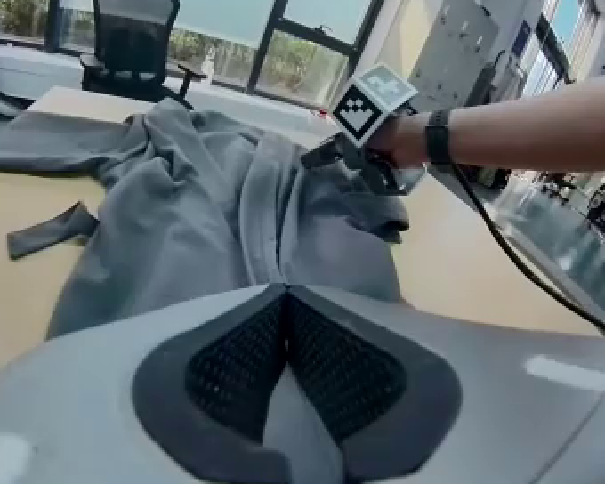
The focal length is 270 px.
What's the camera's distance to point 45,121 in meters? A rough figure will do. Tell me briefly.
Its depth is about 0.27 m.
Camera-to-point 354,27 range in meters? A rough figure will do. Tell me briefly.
Looks like 1.86 m.
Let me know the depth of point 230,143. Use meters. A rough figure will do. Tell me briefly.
The camera is 0.40 m from point 230,143.
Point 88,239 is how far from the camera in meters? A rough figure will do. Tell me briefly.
0.22 m, roughly.
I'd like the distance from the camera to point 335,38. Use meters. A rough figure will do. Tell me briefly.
About 1.89 m.
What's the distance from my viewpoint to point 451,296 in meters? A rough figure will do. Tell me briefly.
Point 451,296 sits about 0.39 m away.
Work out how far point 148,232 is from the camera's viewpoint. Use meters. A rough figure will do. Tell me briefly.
Its depth is about 0.23 m.
